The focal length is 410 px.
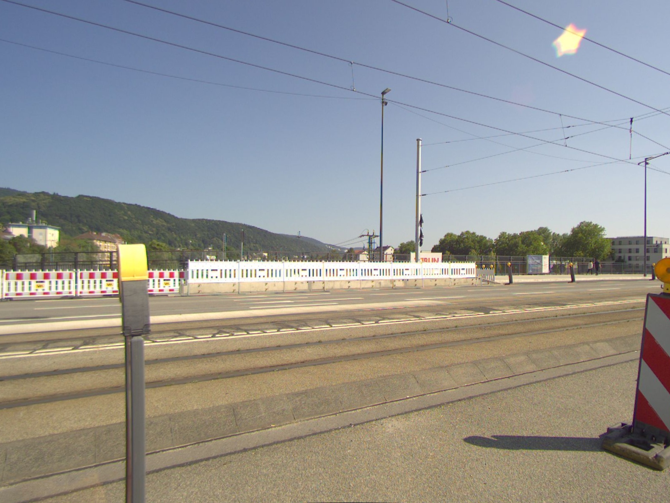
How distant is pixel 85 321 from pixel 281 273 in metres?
12.1

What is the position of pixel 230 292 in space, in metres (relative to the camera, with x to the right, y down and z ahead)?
(-4.42, 1.68, 17.67)

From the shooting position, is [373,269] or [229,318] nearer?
[229,318]

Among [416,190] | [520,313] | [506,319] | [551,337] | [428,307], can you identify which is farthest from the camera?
[416,190]

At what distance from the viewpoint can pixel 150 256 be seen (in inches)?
991

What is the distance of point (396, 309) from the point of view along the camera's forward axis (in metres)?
10.00

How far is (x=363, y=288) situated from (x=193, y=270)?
7.93 meters

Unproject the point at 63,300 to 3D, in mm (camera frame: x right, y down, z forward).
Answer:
(-9304, 1617, 14580)

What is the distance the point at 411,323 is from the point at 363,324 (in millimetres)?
939

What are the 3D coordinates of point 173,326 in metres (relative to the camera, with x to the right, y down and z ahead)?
(-3.00, 1.34, 7.83)

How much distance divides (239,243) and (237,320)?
14681mm

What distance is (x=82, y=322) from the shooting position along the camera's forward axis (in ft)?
26.7

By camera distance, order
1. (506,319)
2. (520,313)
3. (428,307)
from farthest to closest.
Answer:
(428,307)
(520,313)
(506,319)

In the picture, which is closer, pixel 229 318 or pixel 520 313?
pixel 229 318

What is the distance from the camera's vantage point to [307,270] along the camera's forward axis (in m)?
20.7

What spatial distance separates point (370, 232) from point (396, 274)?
3135cm

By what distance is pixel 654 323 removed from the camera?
10.5 feet

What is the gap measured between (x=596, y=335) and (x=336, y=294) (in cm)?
1100

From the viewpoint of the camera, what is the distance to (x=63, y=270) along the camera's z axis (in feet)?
54.0

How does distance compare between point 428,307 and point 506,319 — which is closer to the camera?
point 506,319

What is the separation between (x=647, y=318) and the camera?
324 cm

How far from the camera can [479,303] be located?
11.2m

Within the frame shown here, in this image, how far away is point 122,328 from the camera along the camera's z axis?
24.6ft
